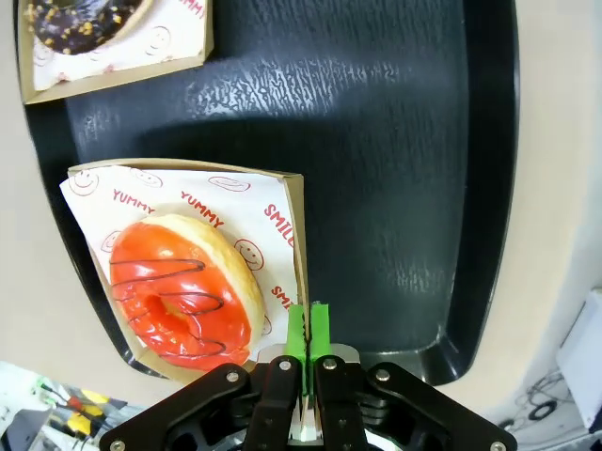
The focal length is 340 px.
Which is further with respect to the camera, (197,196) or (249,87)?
(249,87)

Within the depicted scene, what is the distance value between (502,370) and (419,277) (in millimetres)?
152

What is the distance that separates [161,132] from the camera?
0.186 m

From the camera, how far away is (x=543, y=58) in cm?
14.3

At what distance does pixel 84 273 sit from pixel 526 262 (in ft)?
1.064

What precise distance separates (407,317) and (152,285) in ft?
0.567

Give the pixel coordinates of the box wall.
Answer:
[299, 235]

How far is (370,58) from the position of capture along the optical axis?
0.158 m

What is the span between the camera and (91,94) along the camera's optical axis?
17.7 centimetres

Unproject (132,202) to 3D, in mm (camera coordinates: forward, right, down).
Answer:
(143, -78, -14)

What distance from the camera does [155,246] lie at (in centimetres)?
13.8

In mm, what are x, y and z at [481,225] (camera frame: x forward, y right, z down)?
(181, 105, -4)

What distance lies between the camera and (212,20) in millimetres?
148

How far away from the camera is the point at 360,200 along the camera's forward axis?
0.640ft

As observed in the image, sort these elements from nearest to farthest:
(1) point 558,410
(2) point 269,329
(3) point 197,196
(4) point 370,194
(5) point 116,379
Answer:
(3) point 197,196, (2) point 269,329, (4) point 370,194, (5) point 116,379, (1) point 558,410

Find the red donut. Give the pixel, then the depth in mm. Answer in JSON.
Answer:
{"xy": [183, 296], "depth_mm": 144}

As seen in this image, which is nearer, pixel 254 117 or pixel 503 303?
pixel 254 117

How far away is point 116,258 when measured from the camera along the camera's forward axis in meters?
0.148

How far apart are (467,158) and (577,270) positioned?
1495mm
